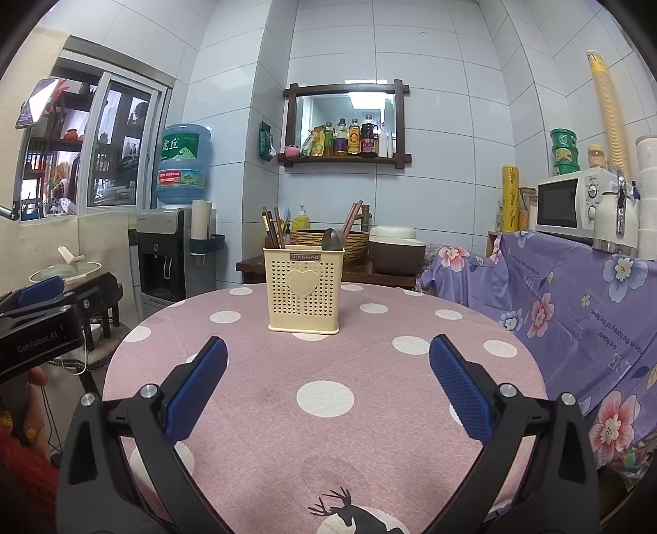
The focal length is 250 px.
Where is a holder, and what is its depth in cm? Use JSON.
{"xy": [304, 277], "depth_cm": 43.7}
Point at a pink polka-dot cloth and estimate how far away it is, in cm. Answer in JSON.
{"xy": [302, 417], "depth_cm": 24.0}
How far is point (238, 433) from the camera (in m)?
0.204
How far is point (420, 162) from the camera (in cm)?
129.2
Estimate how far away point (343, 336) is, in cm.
45.1
